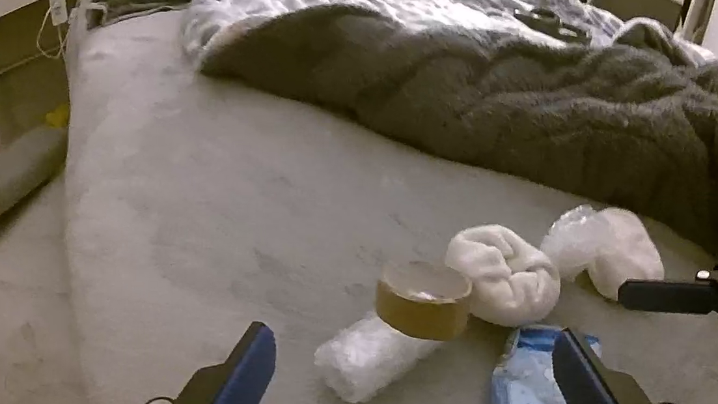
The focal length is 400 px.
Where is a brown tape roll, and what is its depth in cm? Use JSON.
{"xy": [423, 300], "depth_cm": 16.9}
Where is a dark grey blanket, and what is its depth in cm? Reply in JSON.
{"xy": [687, 146], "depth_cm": 27.8}
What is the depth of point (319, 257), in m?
0.248
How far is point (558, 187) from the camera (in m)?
0.330
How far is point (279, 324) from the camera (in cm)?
20.8
